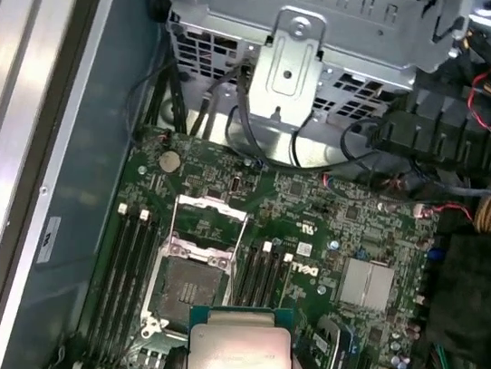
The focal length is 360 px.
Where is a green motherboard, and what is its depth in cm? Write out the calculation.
Location: (307, 244)
Opposite edges: (101, 248), (414, 330)
Size in the image = √((414 - 101)² + (330 - 248)²) = 324 px
Real size ≈ 30.5 cm
Distance = focal length × real size / size in the image = 360 × 30.5 / 324 = 33.9 cm
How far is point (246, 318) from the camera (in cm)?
15.6
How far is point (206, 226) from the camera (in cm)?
34.1
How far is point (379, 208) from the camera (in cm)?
34.6
